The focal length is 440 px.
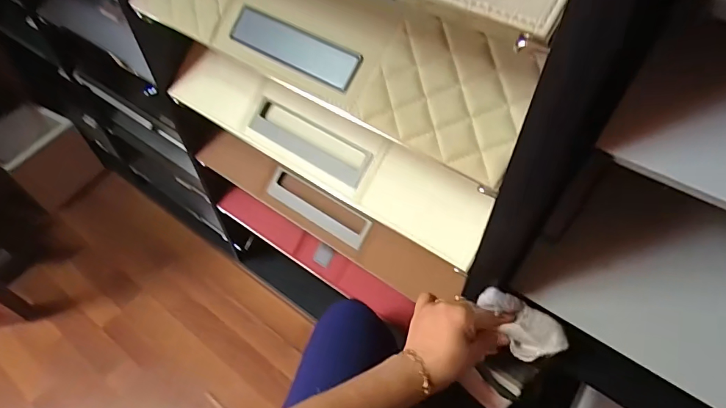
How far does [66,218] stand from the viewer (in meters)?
1.256

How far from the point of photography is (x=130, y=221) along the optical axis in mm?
1333

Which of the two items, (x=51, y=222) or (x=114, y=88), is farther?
(x=51, y=222)

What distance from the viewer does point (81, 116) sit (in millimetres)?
1246

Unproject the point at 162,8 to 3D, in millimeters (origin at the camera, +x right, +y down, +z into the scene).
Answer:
(-257, -252, 572)

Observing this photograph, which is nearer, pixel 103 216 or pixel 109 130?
pixel 109 130

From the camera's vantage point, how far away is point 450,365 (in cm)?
44.4

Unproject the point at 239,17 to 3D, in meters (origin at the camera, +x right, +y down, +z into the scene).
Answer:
(-0.146, -0.221, 0.525)

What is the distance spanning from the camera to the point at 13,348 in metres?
1.057

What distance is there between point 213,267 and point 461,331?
2.872 ft

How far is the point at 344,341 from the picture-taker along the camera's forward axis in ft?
2.202

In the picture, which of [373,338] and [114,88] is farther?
[114,88]

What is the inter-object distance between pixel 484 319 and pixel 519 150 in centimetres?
20.7

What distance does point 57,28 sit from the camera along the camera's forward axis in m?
0.888

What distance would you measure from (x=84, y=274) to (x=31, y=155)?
359 millimetres

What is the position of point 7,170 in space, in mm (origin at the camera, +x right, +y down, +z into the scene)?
(-915, -86, 1146)

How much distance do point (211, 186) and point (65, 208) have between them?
0.632 m

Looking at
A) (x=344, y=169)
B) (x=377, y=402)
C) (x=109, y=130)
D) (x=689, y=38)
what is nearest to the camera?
(x=689, y=38)

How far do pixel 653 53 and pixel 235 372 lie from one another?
100.6 centimetres

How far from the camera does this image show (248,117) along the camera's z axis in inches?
25.54

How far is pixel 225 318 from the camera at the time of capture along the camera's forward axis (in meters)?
1.137

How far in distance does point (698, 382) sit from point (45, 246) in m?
1.444

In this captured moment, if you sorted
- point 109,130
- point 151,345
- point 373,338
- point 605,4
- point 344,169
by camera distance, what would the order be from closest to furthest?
point 605,4 → point 344,169 → point 373,338 → point 151,345 → point 109,130
